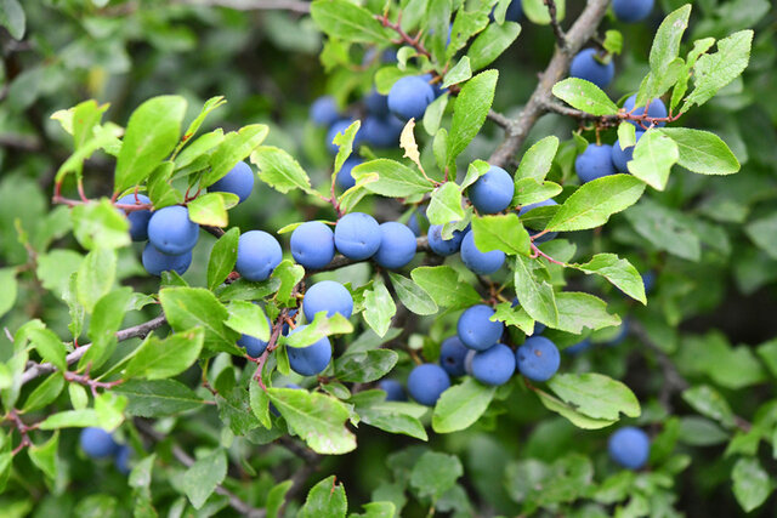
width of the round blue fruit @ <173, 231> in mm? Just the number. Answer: 12
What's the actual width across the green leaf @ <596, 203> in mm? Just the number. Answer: 11
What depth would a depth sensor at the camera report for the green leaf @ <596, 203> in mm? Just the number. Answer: 269
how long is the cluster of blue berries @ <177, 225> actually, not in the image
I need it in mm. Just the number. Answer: 34
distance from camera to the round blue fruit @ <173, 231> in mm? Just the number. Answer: 258
